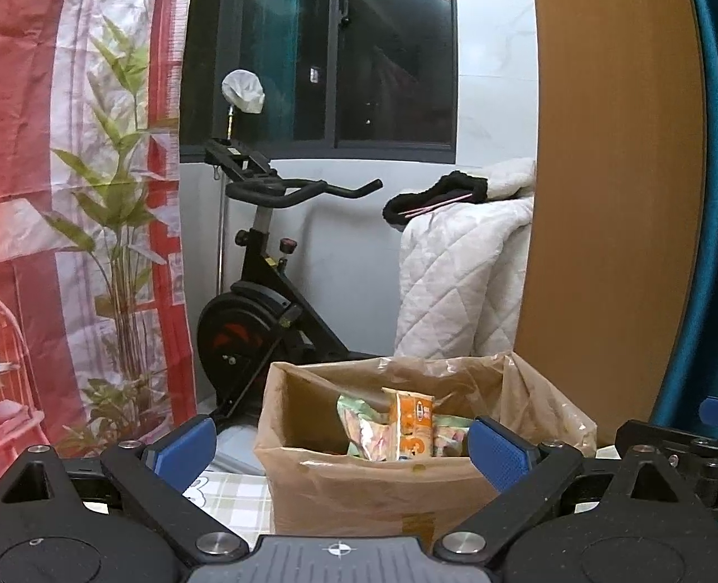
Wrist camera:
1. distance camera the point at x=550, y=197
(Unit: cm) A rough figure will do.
It's roughly 65 centimetres from the lens.
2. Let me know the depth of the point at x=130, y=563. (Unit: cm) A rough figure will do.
The point at x=130, y=563 sits about 5 centimetres away.
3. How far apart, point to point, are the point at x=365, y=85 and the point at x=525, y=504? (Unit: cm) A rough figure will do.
The distance is about 165 centimetres.
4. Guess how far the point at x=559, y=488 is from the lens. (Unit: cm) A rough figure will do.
It's 7 centimetres away.
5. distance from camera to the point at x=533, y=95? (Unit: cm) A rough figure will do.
I'd estimate 111 centimetres.
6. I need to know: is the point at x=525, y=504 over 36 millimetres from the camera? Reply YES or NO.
YES
